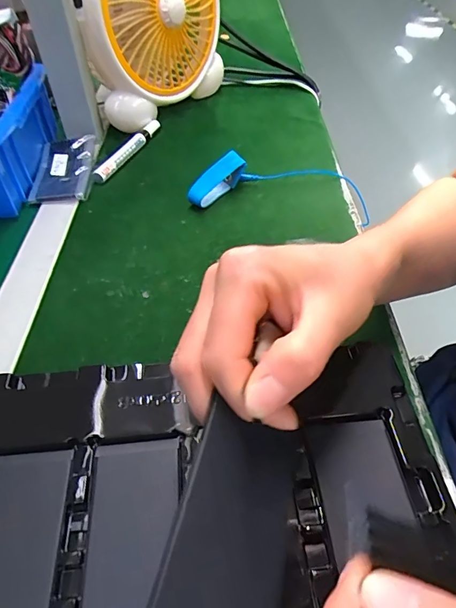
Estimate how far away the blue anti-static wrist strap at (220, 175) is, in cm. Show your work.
Edges: (191, 203), (243, 159)
Physical size across the line of sight ≈ 7.4 cm
Apparent size = √((243 − 191)² + (203 − 159)²) = 68 px
Focal length ≈ 410 px
Distance = focal length × physical size ÷ apparent size = 410 × 7.4 ÷ 68 = 44.6 cm
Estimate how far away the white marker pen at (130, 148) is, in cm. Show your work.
Edges: (94, 181), (158, 121)
Physical size across the line of sight ≈ 10.9 cm
Apparent size = √((158 − 94)² + (181 − 121)²) = 88 px
Distance = focal length × physical size ÷ apparent size = 410 × 10.9 ÷ 88 = 50.8 cm
